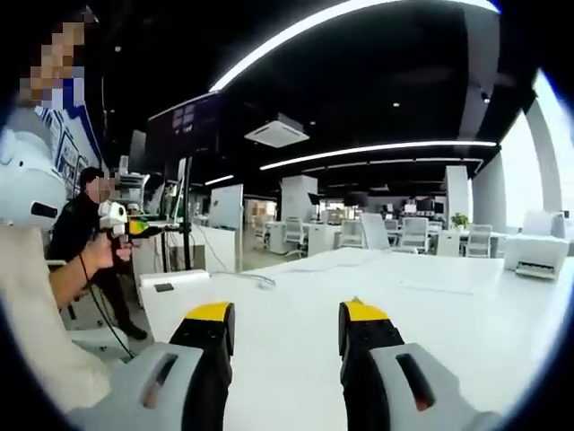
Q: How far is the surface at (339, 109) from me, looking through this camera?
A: The surface at (339, 109) appears at a camera distance of 293.8 centimetres.
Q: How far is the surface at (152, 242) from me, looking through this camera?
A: The surface at (152, 242) appears at a camera distance of 146.8 centimetres.
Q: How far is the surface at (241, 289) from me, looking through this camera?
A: The surface at (241, 289) appears at a camera distance of 48.8 centimetres.
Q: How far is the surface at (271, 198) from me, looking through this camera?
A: The surface at (271, 198) appears at a camera distance of 560.2 centimetres.
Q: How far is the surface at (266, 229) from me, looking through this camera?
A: The surface at (266, 229) appears at a camera distance of 510.0 centimetres.
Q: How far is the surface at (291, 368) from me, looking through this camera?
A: The surface at (291, 368) appears at a camera distance of 19.6 centimetres.
